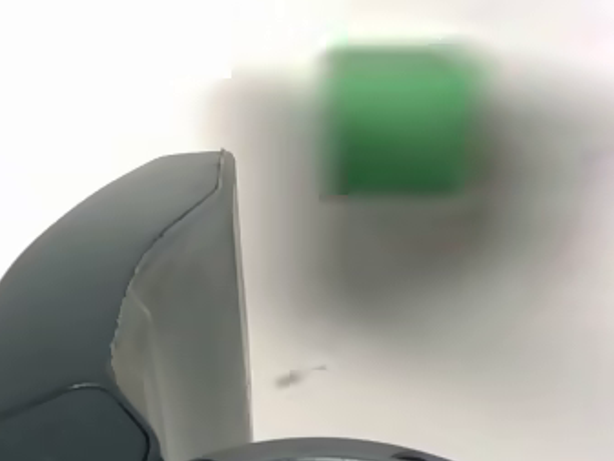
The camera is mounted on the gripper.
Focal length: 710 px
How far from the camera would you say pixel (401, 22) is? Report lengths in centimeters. 23.8 cm or so.
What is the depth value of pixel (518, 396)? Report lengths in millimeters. 306 mm from the camera.
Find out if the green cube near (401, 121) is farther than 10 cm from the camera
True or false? True.
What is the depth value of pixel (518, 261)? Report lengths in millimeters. Its depth is about 278 mm.
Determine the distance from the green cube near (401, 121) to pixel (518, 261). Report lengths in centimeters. Straight line: 9.1 cm.
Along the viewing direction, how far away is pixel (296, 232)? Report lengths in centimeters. Somewhere near 26.9 cm.
